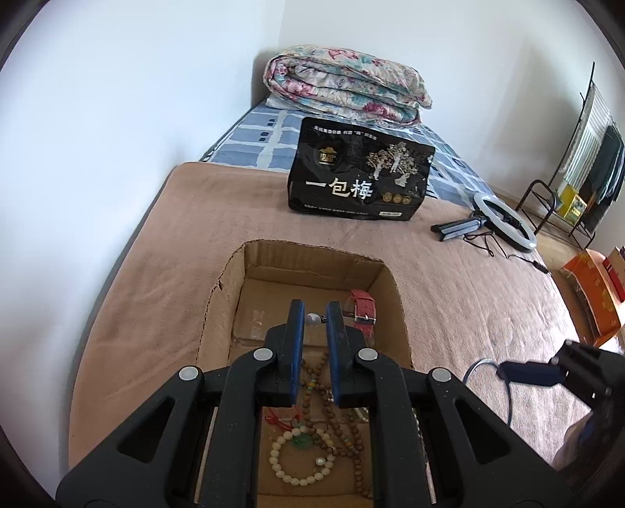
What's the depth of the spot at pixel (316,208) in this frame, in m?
0.389 metres, roughly.
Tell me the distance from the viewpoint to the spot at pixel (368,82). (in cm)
Roughly 82.1 centimetres from the viewpoint.
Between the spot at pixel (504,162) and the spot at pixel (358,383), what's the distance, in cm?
The distance is about 223.9 centimetres.
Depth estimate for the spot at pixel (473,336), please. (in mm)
Its depth is about 277 millimetres.
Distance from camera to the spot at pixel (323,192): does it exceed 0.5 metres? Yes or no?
No.
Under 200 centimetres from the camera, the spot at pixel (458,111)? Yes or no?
Yes.
